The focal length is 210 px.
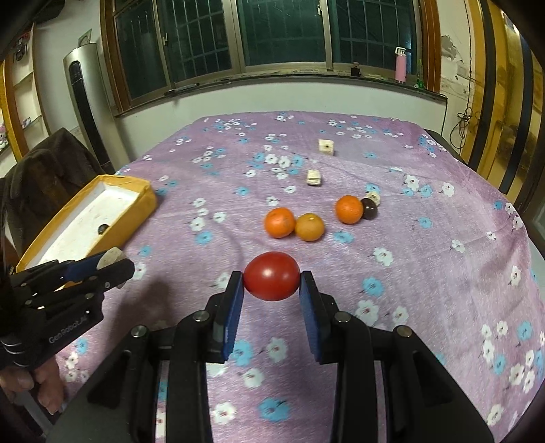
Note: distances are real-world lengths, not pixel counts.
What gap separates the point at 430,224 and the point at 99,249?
432 mm

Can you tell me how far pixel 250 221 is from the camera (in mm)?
256

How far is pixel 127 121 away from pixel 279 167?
194.1cm

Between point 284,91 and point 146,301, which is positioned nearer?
point 146,301

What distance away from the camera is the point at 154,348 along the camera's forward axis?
6.0 centimetres

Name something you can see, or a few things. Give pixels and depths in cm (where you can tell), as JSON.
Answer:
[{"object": "purple flowered cloth", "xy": [425, 272], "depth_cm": 17.1}, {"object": "red tomato", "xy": [271, 275], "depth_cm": 10.2}, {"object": "dark chair", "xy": [44, 171]}, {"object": "dark fruit", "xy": [368, 208], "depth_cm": 22.8}]

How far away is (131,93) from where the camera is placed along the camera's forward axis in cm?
136.1

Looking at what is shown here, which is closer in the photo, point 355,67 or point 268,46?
point 355,67

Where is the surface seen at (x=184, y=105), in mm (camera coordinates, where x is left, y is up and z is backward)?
(627, 880, -1276)

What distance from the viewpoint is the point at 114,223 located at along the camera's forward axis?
8.94 inches

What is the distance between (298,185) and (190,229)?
16.2 cm

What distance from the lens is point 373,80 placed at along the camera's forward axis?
2.781 feet

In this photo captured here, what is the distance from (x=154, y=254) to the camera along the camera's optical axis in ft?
0.762

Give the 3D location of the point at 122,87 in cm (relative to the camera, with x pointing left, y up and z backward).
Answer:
(136.8, 127.3, -126.6)

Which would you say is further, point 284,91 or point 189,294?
point 284,91

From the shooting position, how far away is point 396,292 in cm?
16.4

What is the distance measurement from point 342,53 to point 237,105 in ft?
2.513

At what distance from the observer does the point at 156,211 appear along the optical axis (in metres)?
0.298
